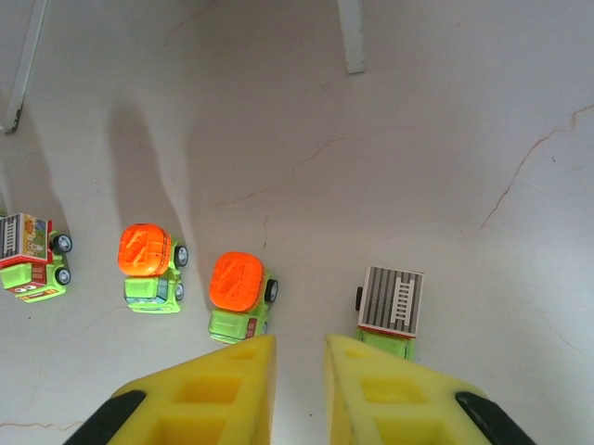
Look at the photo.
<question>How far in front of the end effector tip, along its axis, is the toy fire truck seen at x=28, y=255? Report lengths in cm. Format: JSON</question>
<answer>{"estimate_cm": 11.5}</answer>
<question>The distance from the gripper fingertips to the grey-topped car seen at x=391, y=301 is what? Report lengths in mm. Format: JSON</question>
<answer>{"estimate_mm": 80}</answer>
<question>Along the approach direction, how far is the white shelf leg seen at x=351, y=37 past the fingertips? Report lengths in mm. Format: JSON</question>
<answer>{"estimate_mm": 169}</answer>
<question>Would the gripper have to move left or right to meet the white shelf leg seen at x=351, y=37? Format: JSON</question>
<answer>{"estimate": "right"}</answer>
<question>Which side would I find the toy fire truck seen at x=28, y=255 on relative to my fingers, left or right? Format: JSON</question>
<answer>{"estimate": "left"}</answer>
